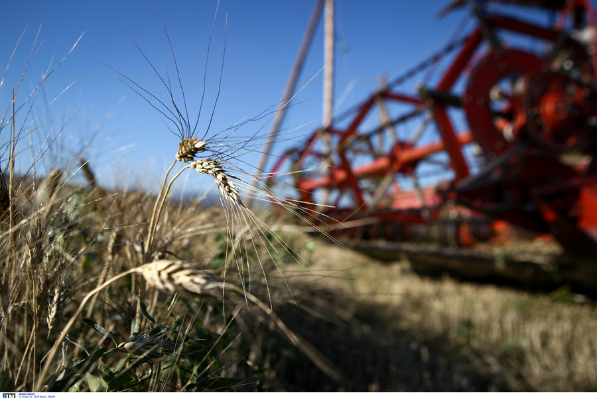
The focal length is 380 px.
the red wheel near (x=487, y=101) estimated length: 1.9 feet
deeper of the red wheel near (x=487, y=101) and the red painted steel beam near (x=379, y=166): the red painted steel beam
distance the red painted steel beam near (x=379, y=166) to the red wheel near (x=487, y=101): 3.9 feet
